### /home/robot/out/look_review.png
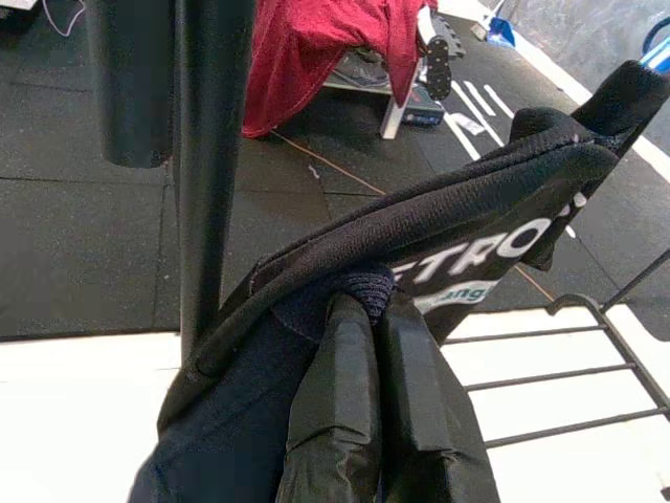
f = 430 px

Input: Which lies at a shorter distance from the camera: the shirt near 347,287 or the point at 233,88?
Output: The shirt near 347,287
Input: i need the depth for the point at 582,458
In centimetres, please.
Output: 91.0 cm
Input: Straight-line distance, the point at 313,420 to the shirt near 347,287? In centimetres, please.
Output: 4.0 cm
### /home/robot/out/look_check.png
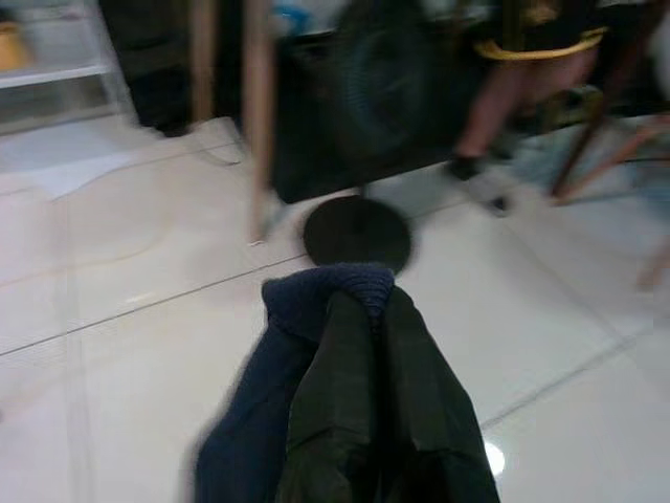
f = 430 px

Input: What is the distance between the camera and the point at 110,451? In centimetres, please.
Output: 77.6 cm
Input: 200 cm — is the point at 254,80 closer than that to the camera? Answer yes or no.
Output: Yes
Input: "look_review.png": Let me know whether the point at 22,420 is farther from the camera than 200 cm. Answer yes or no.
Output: No
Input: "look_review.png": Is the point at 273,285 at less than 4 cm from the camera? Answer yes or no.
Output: No
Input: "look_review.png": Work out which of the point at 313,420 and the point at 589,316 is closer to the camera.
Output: The point at 313,420
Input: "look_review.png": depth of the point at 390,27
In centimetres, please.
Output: 117.1 cm
